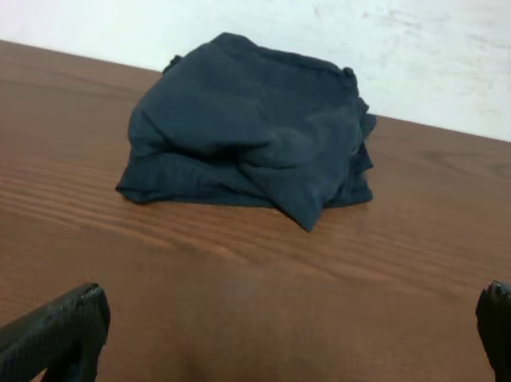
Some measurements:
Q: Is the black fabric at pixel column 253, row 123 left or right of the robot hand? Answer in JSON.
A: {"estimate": "left"}
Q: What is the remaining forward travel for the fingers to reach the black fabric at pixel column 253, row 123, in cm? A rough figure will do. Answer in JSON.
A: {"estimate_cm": 26}
